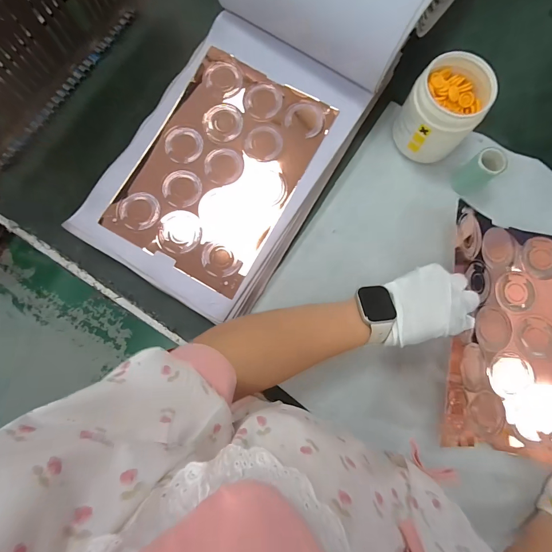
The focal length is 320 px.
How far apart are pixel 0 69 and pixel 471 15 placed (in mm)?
815

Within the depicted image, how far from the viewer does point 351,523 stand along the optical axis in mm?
164

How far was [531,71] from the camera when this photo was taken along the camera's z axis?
50.9cm

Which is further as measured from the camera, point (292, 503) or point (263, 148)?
point (263, 148)

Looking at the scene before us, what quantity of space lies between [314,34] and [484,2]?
12.06 inches

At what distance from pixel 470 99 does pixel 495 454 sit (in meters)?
0.463

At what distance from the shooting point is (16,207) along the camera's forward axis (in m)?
0.475

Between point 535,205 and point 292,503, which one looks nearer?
point 292,503

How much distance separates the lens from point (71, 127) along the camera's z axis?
0.503 meters

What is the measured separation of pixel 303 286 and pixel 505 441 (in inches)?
12.82

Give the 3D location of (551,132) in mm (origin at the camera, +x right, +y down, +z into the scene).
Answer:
(427, -222, 495)

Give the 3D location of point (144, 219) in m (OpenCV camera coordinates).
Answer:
(-0.179, -0.077, 0.434)

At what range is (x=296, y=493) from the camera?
0.556ft

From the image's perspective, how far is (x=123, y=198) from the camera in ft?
1.417

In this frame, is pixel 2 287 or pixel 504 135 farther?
pixel 2 287

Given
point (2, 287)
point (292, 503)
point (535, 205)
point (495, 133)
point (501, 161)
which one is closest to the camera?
point (292, 503)

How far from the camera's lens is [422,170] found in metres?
0.471

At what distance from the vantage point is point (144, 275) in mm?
427

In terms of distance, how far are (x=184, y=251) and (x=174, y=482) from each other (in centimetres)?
31.4

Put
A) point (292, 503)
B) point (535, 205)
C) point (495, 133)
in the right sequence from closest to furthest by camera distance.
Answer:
point (292, 503) → point (535, 205) → point (495, 133)

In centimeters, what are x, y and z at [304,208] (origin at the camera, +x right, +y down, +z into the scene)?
(4.1, -9.4, 44.7)

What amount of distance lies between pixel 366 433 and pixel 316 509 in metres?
0.278

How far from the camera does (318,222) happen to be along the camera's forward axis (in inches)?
18.43
